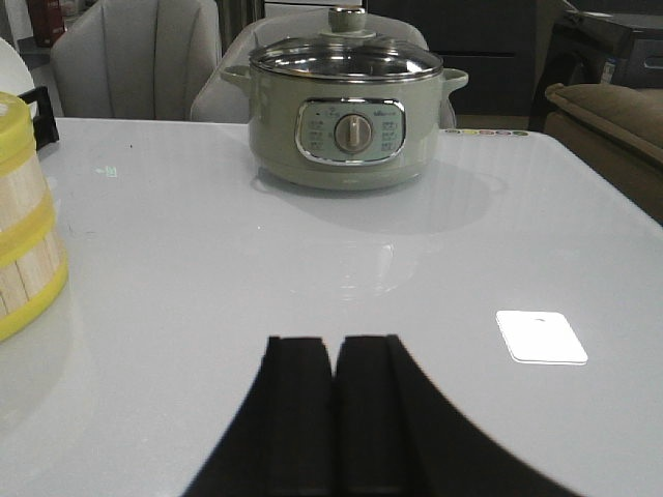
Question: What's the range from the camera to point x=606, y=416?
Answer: 32.8 cm

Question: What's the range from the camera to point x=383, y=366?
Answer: 10.4 cm

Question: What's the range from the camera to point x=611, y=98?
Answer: 142.5 cm

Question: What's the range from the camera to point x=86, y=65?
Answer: 145.0 cm

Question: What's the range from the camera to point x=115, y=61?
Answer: 148.5 cm

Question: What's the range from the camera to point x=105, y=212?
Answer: 56.0 cm

